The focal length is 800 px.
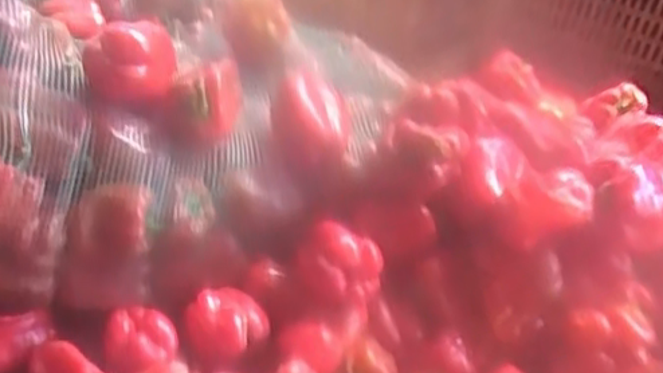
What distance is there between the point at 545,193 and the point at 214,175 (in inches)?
16.09

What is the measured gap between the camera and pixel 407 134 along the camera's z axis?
1.027 meters

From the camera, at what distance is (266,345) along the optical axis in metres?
0.967

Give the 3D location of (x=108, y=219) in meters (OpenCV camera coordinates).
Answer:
(-0.279, 0.042, 0.979)

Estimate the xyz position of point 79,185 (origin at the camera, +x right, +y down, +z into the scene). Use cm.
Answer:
(-31.7, 0.0, 98.8)

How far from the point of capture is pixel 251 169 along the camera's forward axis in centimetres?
111.7

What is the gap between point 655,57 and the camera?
5.446 ft

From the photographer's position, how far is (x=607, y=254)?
3.041 feet

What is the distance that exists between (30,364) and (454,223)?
546 millimetres

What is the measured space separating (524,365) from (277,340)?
291mm

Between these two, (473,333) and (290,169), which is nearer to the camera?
(473,333)

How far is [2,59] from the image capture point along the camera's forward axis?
1.065 metres

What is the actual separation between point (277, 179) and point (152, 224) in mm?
192

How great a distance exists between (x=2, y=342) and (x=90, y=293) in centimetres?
12.6

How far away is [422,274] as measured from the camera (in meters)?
1.003

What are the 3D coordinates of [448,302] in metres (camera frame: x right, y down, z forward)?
(0.145, 0.147, 1.001)

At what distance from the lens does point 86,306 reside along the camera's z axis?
956 mm

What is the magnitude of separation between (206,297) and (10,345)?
0.249 metres

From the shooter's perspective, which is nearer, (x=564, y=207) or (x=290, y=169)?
(x=564, y=207)

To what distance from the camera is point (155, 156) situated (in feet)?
3.299
